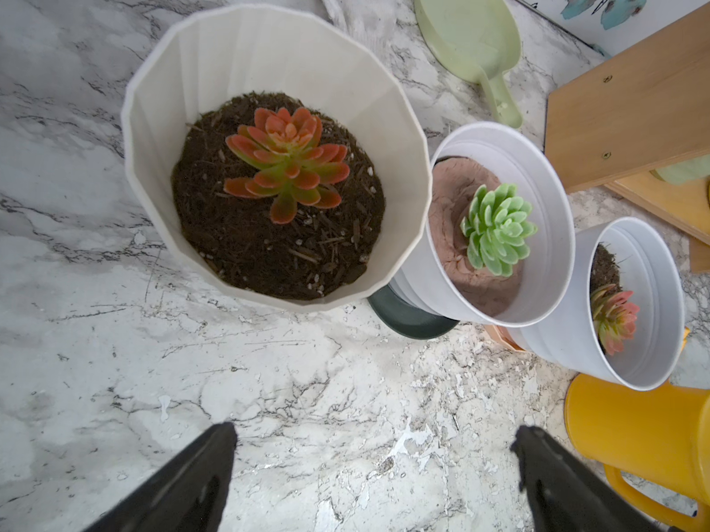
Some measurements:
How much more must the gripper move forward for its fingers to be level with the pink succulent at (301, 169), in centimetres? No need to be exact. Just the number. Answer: 11
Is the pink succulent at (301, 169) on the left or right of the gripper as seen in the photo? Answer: left
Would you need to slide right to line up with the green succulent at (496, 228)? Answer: Yes
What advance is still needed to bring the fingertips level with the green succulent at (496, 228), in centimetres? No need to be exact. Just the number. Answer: 13
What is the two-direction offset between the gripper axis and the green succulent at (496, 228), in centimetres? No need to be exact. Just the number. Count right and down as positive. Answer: (8, -2)
